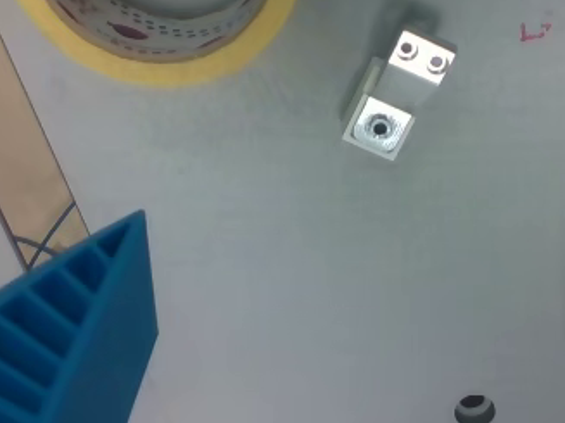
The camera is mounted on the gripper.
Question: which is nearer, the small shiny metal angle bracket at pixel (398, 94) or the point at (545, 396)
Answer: the small shiny metal angle bracket at pixel (398, 94)

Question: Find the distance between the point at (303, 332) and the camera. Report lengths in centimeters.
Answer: ~46.1cm

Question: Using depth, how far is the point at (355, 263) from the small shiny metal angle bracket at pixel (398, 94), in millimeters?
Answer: ~90mm

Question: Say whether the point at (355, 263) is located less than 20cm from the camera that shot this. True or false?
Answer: false

